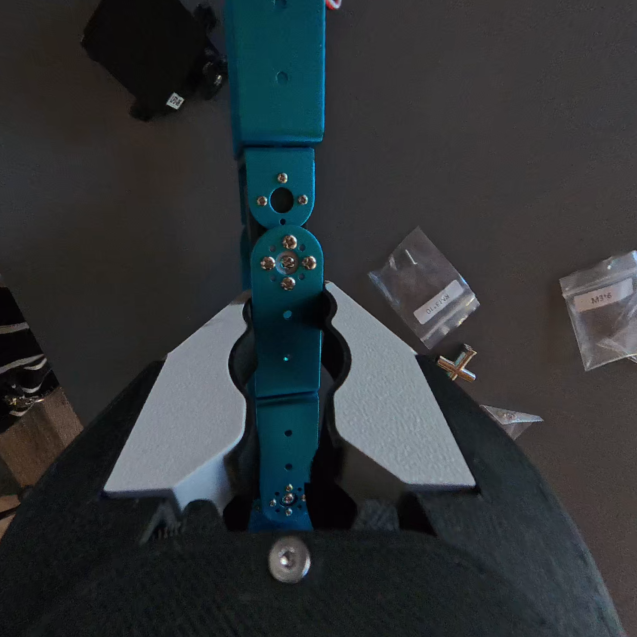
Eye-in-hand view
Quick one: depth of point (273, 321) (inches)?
Maybe 4.8 in.
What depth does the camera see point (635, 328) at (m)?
0.218 m or so.
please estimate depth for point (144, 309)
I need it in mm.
202 mm or so.
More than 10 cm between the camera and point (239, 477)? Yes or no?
no
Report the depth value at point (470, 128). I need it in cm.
Estimated at 17.8 cm.
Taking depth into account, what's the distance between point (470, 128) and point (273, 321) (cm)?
Just about 14.3 cm.
